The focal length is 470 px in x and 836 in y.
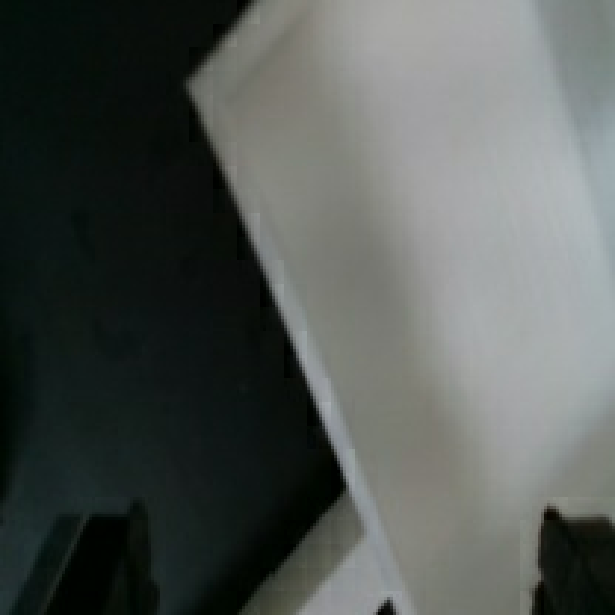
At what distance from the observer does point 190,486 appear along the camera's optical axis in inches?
8.67

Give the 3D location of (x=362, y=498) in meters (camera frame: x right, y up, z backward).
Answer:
(0.026, -0.051, -0.221)

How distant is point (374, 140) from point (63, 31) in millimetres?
134

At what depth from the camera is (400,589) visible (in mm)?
238

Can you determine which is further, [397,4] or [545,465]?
[545,465]

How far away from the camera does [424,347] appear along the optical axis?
0.741 feet

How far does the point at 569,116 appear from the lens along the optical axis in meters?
0.222

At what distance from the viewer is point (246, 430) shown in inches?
8.69

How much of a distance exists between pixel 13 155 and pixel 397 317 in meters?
0.172

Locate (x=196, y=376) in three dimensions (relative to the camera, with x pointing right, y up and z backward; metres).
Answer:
(-0.051, -0.018, -0.215)

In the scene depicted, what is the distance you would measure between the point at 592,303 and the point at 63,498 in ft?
0.851

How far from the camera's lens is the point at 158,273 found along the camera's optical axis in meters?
0.208

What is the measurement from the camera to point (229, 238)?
0.210 meters

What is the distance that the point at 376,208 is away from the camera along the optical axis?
21.6 cm

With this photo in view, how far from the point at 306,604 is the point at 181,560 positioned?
2.49 inches

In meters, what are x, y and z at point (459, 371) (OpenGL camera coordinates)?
(0.075, -0.018, -0.229)

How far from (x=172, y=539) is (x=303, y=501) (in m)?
0.062

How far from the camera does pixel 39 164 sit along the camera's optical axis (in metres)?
0.198

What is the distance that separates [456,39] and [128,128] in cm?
14.7
